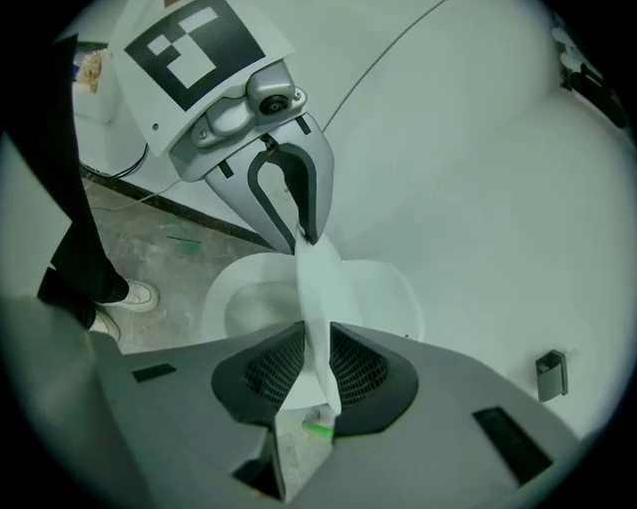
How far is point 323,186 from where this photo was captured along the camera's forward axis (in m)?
0.119

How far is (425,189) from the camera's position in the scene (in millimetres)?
731

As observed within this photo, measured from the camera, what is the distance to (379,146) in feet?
1.705

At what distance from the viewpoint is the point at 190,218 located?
612 millimetres

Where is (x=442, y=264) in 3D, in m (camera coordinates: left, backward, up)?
(-0.611, -0.617, -0.055)

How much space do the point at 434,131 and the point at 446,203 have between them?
0.381m

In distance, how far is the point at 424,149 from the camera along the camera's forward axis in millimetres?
526

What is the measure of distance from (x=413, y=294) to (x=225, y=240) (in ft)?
2.942

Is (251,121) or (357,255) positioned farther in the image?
(357,255)

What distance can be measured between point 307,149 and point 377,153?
24.73 inches

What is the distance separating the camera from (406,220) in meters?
0.809

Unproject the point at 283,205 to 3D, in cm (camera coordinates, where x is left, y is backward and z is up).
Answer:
(17.5, -71.1, 24.4)

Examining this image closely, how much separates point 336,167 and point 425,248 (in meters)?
0.607

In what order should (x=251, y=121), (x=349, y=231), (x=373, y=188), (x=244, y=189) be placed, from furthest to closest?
1. (x=349, y=231)
2. (x=373, y=188)
3. (x=244, y=189)
4. (x=251, y=121)

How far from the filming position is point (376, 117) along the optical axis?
41.9 centimetres

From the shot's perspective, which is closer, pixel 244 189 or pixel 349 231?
pixel 244 189

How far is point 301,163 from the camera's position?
112 millimetres

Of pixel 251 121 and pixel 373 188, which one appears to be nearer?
pixel 251 121

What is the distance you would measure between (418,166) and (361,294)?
0.687m

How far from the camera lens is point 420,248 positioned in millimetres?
719

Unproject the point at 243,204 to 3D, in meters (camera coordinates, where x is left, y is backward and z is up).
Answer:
(0.056, -0.102, 0.037)

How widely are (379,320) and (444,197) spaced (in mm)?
764

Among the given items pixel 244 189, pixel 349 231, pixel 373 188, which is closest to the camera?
pixel 244 189
